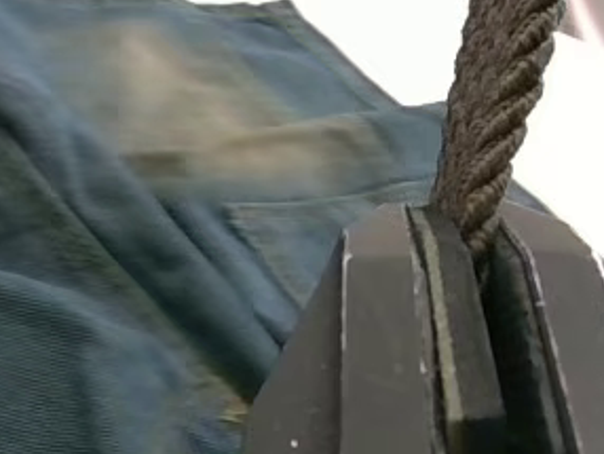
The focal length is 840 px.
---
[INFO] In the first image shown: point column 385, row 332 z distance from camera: 6.5 cm
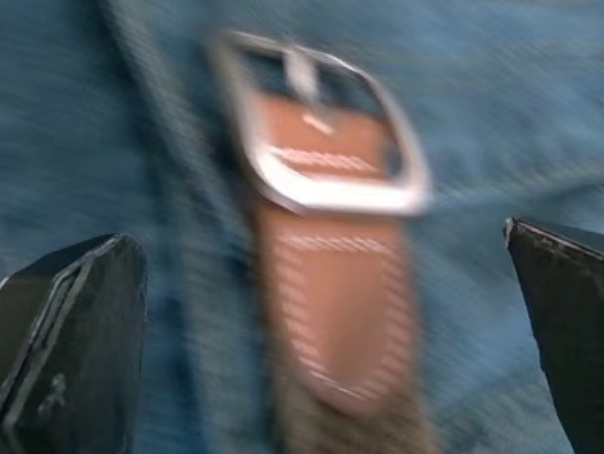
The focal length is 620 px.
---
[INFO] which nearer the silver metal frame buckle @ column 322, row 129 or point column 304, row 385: point column 304, row 385
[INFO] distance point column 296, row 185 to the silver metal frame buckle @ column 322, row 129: 1.6 cm
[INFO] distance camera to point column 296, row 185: 11.7 cm
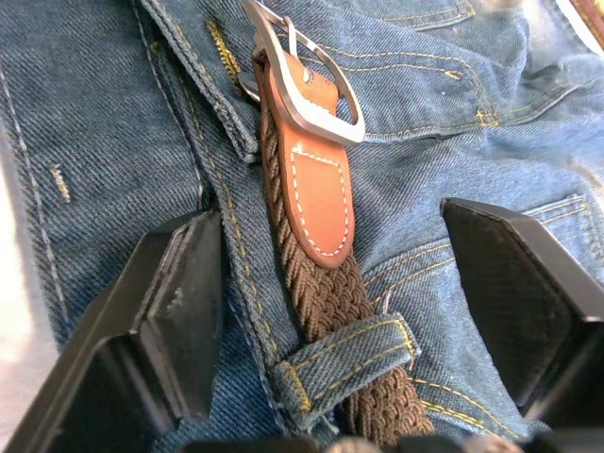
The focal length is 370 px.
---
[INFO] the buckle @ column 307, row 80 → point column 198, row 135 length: 3.6 cm
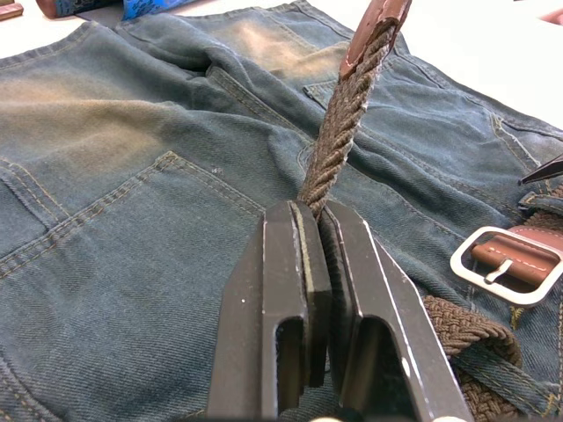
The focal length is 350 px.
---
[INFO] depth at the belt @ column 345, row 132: 8.8 cm
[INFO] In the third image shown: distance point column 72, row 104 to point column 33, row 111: 0.9 cm
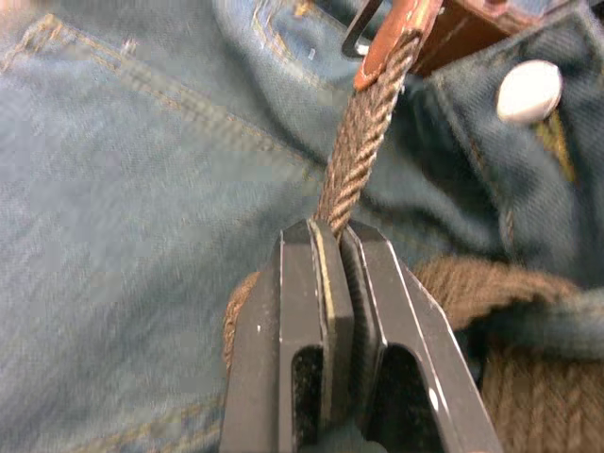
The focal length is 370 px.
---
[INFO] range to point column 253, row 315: 6.2 cm
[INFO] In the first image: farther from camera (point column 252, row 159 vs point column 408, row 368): point column 252, row 159
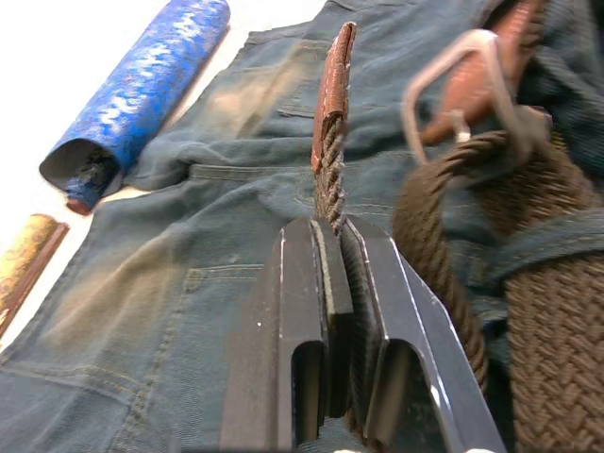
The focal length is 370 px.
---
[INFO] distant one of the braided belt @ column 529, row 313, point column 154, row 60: point column 154, row 60
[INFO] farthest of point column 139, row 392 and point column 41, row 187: point column 41, row 187
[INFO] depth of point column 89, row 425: 21.6 cm
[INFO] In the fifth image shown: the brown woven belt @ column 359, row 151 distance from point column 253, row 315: 4.3 cm
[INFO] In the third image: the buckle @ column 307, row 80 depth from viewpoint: 11.1 cm
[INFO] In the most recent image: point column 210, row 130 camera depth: 37.7 cm
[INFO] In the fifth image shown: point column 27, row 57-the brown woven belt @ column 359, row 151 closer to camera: the brown woven belt @ column 359, row 151
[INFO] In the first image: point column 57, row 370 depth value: 22.4 cm
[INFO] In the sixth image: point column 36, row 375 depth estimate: 28.0 cm
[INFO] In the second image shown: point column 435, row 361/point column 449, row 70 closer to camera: point column 435, row 361
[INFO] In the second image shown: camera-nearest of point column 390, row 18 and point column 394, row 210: point column 394, row 210
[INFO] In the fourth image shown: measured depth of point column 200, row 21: 40.7 cm
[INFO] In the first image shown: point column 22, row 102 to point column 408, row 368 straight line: 26.0 cm
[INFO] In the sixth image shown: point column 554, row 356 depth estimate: 10.3 cm
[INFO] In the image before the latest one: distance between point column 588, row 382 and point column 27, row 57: 21.4 cm
